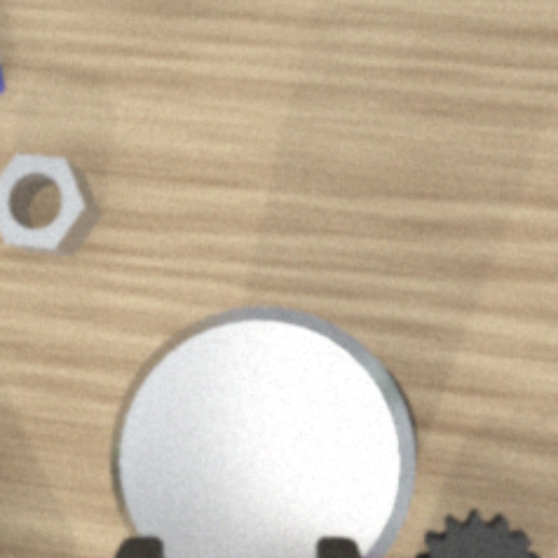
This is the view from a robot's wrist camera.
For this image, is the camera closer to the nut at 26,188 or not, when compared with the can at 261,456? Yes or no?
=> no
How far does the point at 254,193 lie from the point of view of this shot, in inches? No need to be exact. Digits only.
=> 13
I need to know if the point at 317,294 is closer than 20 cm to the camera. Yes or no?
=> no
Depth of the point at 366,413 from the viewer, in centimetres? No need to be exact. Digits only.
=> 20
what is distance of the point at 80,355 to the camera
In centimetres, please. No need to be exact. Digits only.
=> 32
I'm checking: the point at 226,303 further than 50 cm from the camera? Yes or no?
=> no
